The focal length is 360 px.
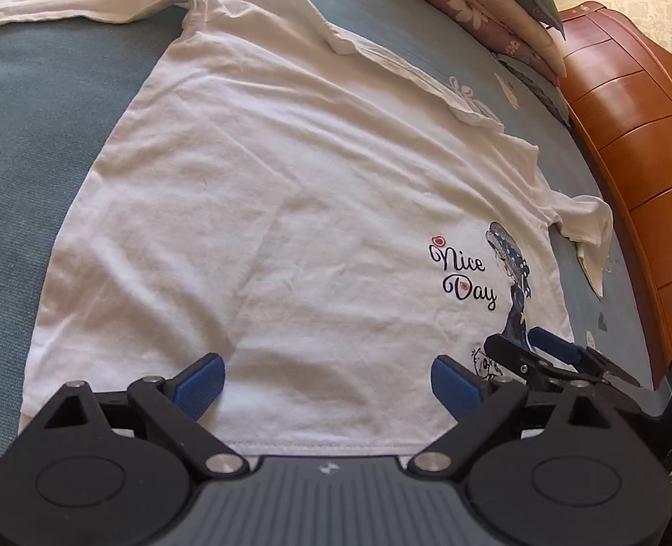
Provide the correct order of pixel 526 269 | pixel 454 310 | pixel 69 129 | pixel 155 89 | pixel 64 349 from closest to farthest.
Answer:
pixel 64 349
pixel 69 129
pixel 155 89
pixel 454 310
pixel 526 269

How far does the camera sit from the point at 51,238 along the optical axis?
0.124m

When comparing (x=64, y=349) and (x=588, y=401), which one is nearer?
(x=588, y=401)

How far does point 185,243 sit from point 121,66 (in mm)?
139

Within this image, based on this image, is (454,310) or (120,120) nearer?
(120,120)

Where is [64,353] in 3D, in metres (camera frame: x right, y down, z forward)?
(-0.112, 0.033, 0.111)

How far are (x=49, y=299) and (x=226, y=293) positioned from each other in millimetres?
85

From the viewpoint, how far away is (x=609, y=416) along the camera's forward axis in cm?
6.5

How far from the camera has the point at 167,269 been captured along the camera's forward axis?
0.149m

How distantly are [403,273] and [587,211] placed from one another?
45.9 cm

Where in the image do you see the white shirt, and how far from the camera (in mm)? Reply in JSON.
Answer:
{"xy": [285, 193], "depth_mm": 202}

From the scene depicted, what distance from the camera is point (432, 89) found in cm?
36.5

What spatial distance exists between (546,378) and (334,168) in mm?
199

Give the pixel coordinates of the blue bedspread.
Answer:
(24, 121)

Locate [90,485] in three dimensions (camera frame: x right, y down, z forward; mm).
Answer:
(-44, 38, 43)

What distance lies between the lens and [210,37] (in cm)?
21.0

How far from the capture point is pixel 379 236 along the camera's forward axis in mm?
232

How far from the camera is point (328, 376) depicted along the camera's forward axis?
17.4 centimetres

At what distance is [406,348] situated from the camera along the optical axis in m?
0.208
